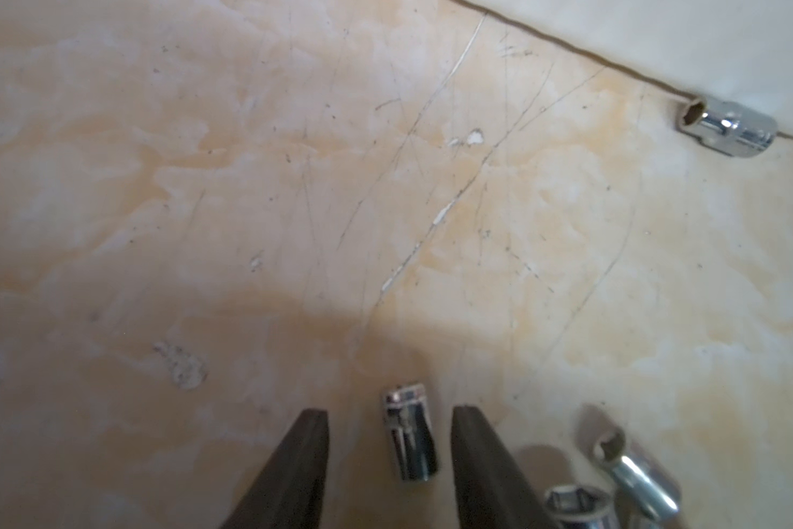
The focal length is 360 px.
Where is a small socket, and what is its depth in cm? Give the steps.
Pixel: (410, 440)
Opposite edges: (391, 437), (430, 430)
Span in pixels = sqrt((430 - 391)^2 + (437 - 430)^2) = 40 px
Physical span ≈ 1.1 cm
Distance from the camera = focal length * physical span / span in pixels = 360 * 1.1 / 40 = 9.9 cm
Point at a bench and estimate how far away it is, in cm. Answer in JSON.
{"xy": [145, 156], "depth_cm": 11.8}
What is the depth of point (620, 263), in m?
0.13
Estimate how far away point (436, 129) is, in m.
0.14
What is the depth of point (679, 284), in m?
0.13
